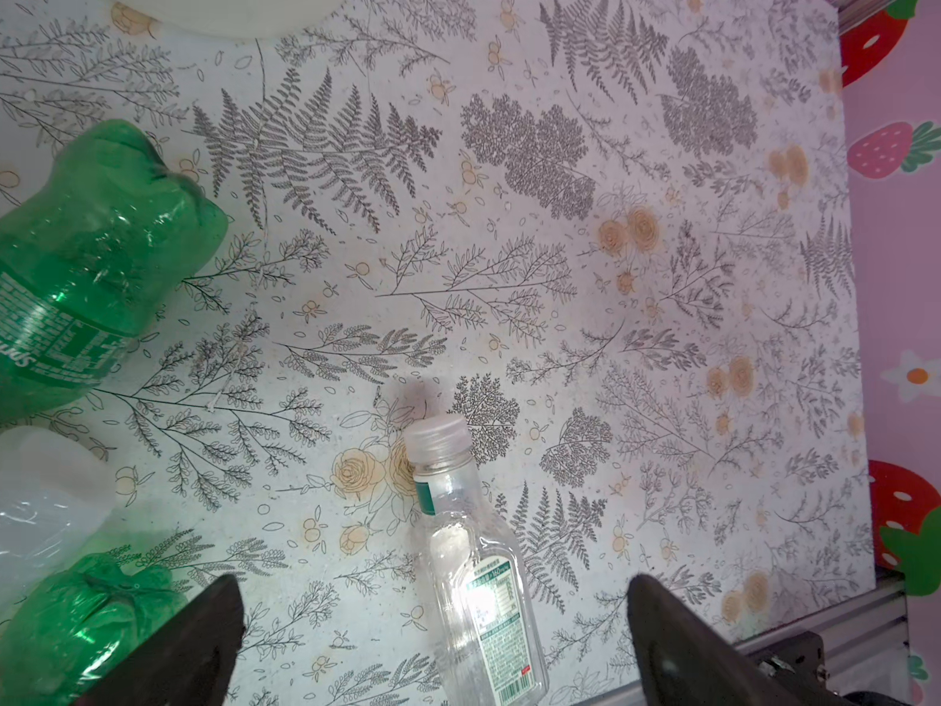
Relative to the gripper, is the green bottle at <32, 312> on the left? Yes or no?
yes

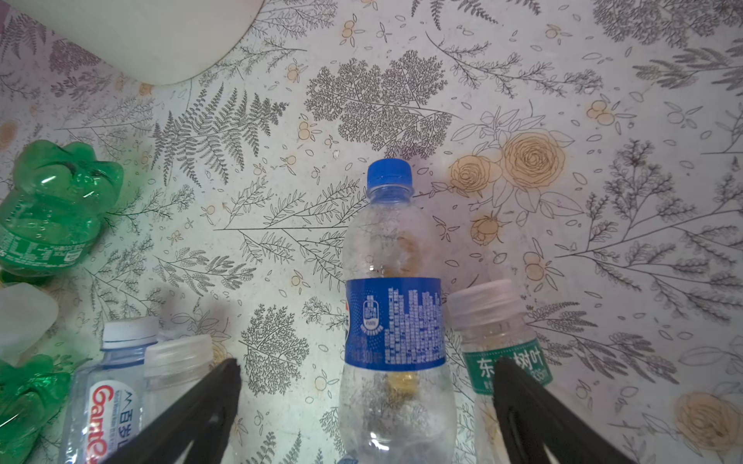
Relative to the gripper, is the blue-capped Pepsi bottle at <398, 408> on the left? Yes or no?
no

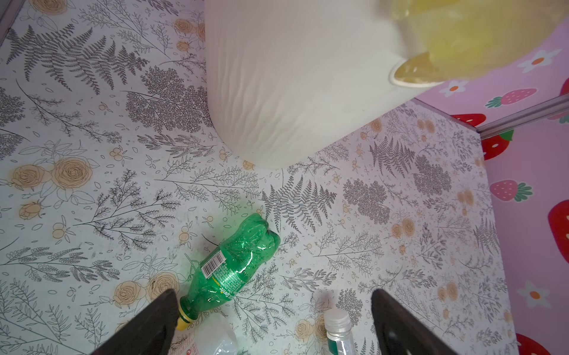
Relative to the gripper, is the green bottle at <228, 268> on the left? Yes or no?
yes

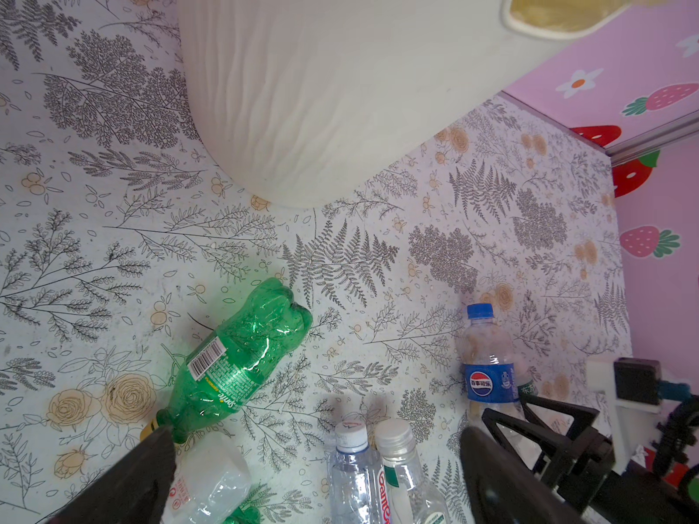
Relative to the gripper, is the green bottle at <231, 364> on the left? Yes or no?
yes

